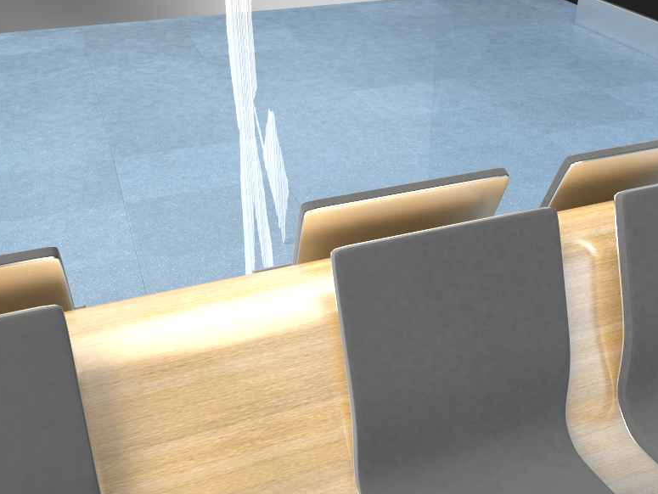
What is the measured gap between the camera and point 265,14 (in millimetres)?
6193

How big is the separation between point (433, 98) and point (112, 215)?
212 centimetres

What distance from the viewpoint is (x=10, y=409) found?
4.16 ft

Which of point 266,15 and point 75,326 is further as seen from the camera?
point 266,15

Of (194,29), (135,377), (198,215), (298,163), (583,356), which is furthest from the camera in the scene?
(194,29)

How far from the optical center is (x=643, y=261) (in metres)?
1.61

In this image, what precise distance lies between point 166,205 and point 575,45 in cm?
350

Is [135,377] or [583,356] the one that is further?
[583,356]

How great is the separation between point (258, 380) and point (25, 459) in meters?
0.42

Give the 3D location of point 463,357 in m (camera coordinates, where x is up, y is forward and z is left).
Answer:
(-0.22, 1.51, -0.27)

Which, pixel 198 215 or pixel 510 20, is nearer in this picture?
pixel 198 215

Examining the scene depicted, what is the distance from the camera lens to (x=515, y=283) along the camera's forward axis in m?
1.52

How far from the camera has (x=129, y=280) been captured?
9.58ft

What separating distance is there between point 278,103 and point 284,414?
3205 millimetres

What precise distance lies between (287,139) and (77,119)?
1227 mm

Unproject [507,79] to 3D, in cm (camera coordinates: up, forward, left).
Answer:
(109, 481, -116)

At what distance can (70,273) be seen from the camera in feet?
9.72

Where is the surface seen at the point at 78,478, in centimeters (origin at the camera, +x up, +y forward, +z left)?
(-39, 132, 42)

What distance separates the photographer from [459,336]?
1.50 metres

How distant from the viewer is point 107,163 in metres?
3.80

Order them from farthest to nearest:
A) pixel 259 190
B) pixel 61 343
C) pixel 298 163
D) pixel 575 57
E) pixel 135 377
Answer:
pixel 575 57
pixel 298 163
pixel 259 190
pixel 135 377
pixel 61 343

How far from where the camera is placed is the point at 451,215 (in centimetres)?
173

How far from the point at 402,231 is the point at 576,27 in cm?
480
